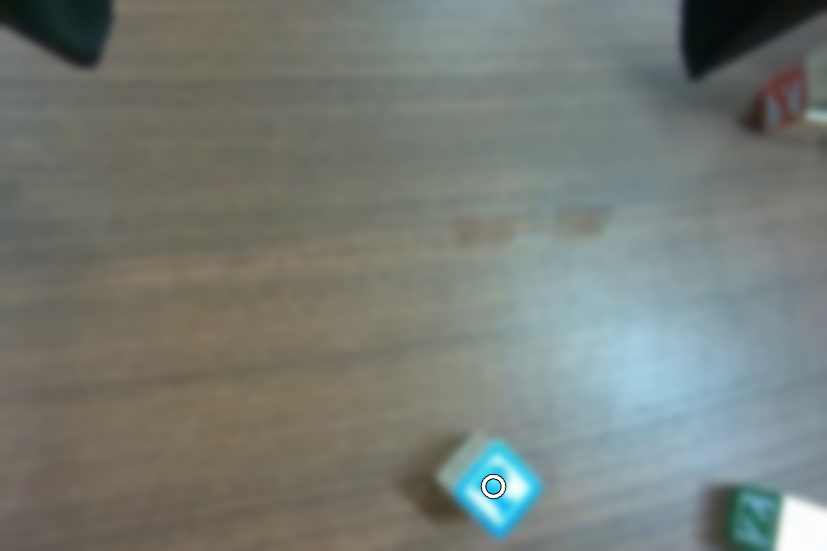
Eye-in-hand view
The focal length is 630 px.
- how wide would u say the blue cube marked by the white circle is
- For the blue cube marked by the white circle, the width is 3.8 centimetres.
